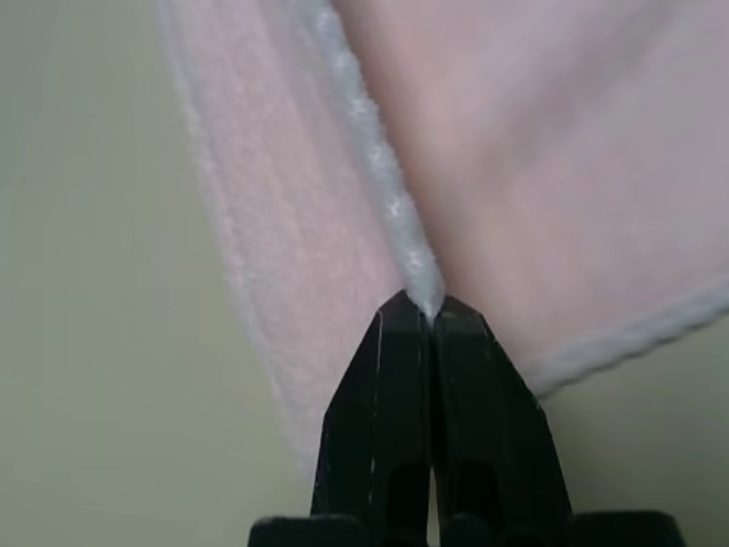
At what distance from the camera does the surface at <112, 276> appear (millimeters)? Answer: around 177 mm
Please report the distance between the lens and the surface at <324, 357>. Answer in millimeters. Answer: around 154 mm
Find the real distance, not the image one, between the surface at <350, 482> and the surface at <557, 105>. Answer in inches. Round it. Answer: around 6 in
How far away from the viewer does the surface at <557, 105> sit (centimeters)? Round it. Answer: around 18 cm
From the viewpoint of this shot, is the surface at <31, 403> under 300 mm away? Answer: yep
